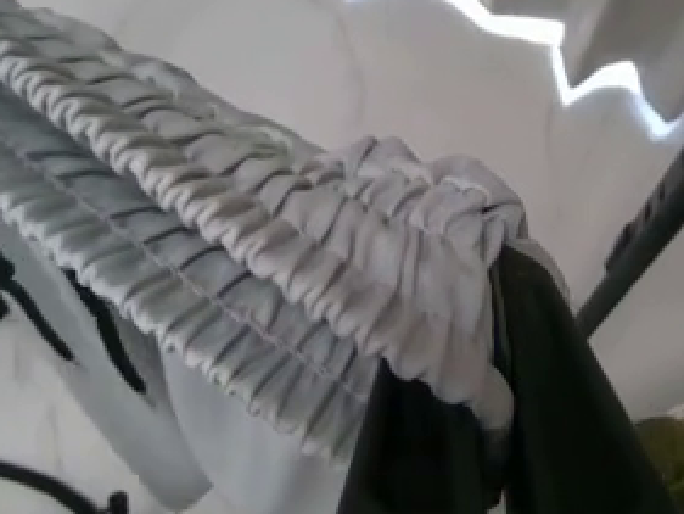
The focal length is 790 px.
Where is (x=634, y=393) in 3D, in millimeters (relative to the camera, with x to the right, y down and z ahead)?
(427, 199, 1114)

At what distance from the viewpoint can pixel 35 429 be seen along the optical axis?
1082mm

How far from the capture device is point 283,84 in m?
1.36

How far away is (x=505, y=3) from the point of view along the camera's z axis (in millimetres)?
1391

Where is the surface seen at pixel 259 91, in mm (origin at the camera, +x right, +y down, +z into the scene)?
(-135, -276, 1353)

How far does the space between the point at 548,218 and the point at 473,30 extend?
15.69 inches

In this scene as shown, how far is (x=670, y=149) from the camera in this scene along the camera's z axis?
4.315 ft

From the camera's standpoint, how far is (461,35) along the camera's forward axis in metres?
1.42

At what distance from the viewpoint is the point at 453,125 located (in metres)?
1.33

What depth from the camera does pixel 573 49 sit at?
52.42 inches

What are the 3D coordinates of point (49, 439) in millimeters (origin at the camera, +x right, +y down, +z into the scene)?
(-387, 245, 1075)

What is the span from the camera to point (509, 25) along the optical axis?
1414mm

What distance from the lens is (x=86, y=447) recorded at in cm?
107.1

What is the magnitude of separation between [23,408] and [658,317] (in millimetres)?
925
